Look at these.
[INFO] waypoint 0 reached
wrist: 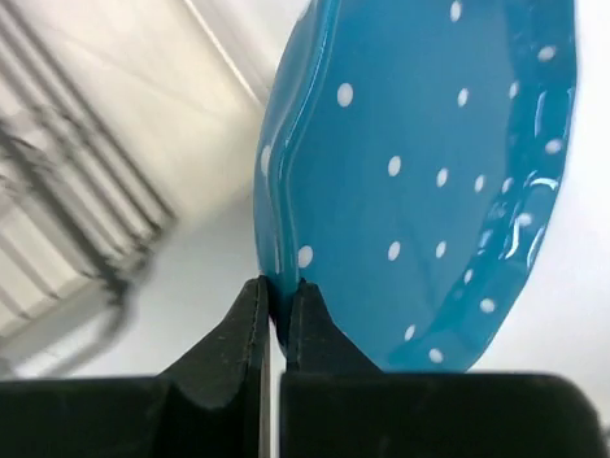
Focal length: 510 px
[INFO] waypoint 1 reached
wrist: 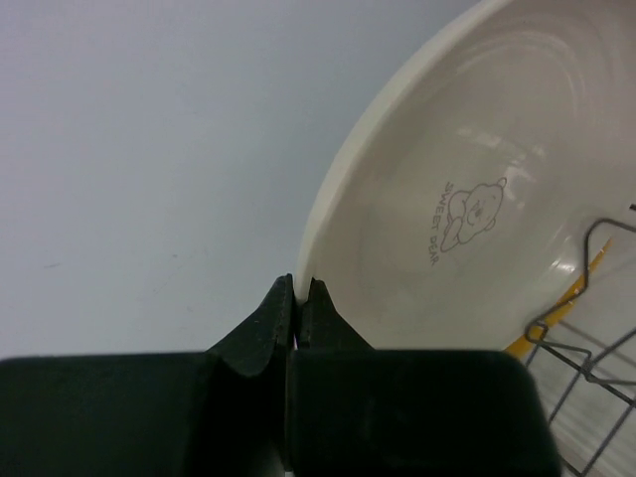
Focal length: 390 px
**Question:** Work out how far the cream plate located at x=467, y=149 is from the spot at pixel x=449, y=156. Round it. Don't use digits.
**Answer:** One centimetre

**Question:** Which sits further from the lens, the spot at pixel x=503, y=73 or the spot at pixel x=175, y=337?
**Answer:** The spot at pixel x=175, y=337

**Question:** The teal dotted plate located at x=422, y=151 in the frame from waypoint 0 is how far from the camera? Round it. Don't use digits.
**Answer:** Twenty centimetres

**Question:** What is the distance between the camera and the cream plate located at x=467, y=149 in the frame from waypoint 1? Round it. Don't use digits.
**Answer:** Sixteen centimetres

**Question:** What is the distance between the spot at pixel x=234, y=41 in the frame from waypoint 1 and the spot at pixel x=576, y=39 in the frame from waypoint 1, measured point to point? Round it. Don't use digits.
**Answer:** Twenty-one centimetres

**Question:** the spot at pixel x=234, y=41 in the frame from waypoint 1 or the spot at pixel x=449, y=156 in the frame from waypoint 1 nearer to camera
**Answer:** The spot at pixel x=449, y=156 in the frame from waypoint 1

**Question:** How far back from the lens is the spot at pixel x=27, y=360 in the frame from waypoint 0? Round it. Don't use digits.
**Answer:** Thirty-nine centimetres

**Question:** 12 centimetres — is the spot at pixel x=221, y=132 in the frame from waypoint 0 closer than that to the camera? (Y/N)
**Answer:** N

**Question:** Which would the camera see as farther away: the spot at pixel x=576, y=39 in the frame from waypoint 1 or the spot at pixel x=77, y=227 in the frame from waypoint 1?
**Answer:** The spot at pixel x=77, y=227 in the frame from waypoint 1

